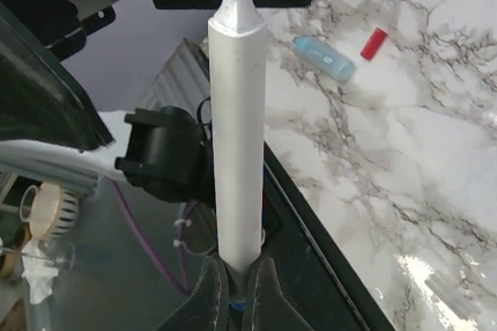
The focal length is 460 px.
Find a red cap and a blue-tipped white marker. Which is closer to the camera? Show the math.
Red cap: at (376, 42), depth ≈ 45.4 cm
Blue-tipped white marker: at (237, 102), depth ≈ 10.0 cm
Depths: 10.0 < 45.4
Closer to the camera: blue-tipped white marker
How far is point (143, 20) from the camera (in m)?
0.666
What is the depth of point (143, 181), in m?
0.451
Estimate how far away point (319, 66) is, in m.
0.499
